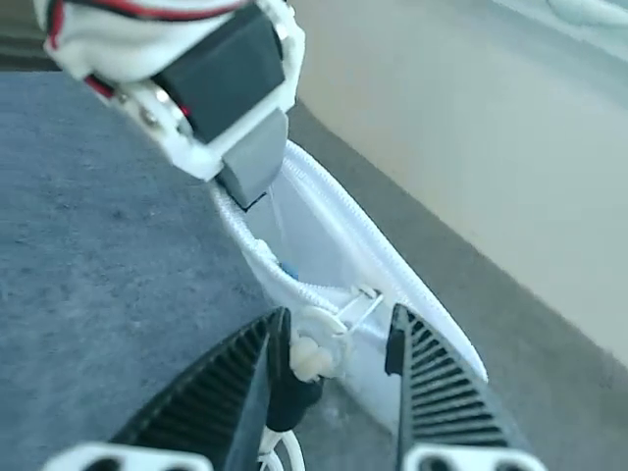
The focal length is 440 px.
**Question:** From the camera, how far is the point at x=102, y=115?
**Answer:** around 19.8in

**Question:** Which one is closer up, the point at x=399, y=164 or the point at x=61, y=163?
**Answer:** the point at x=61, y=163

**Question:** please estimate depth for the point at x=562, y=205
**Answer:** around 18.0in

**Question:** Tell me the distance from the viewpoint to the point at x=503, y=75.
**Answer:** around 18.9in

